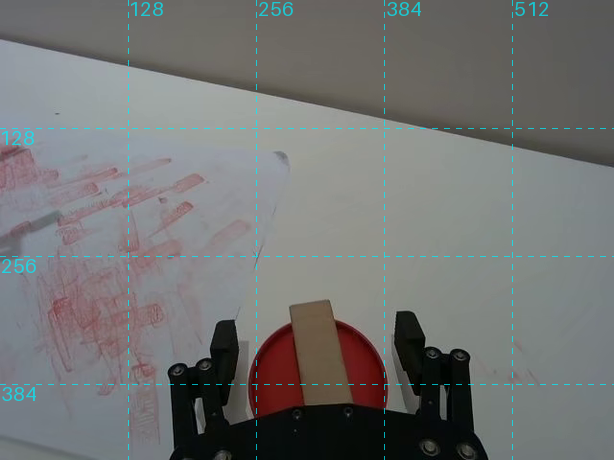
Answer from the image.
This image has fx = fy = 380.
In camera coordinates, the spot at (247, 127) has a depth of 300 mm.
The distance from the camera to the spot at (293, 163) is 274 mm.
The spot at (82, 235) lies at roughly 233 mm from the camera.
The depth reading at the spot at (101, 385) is 176 mm.
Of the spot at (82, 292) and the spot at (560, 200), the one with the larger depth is the spot at (560, 200).
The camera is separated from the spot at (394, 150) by 276 mm.
